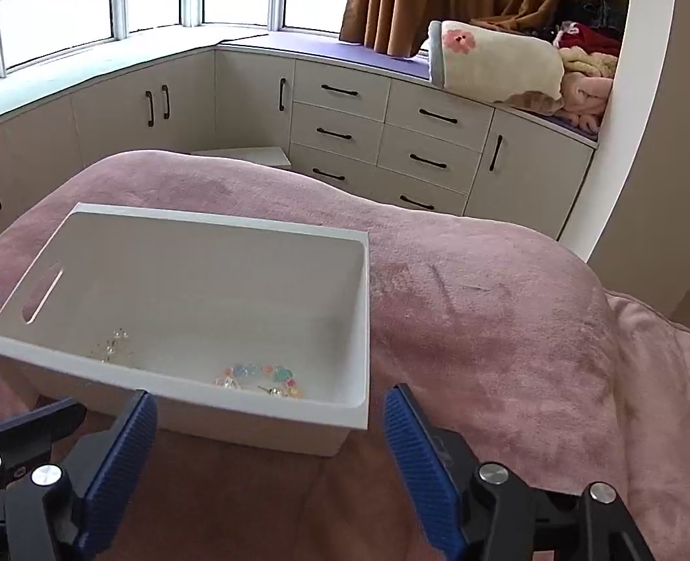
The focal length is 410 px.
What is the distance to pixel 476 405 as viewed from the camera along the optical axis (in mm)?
313

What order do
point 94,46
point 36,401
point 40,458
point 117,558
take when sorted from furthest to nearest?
1. point 94,46
2. point 36,401
3. point 117,558
4. point 40,458

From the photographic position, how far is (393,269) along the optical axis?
0.446 metres

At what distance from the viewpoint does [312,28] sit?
1778 millimetres

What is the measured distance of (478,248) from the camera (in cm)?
47.2

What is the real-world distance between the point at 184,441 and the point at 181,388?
96 mm

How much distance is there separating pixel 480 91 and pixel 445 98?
128 mm

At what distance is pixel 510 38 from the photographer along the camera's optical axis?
1.046 meters

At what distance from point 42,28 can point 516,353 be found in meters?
1.944

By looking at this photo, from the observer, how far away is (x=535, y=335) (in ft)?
1.187

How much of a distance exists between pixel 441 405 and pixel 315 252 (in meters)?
0.170

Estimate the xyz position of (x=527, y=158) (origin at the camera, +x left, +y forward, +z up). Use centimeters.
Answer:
(-62.4, 122.5, 39.9)

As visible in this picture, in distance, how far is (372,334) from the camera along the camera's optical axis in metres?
0.391

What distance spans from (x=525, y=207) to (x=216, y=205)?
1173mm

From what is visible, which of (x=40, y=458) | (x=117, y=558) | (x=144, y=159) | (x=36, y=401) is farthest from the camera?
(x=144, y=159)

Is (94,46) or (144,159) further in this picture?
(94,46)

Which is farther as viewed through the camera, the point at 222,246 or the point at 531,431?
the point at 222,246

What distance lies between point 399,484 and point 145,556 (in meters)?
0.197

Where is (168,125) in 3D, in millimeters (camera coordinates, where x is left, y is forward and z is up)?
(616, 1282, 564)

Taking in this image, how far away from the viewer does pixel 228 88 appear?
1.445 metres

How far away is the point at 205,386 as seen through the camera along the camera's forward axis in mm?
231

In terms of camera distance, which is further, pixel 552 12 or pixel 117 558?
pixel 552 12

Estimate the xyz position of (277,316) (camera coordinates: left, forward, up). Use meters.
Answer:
(0.067, 0.403, -0.036)
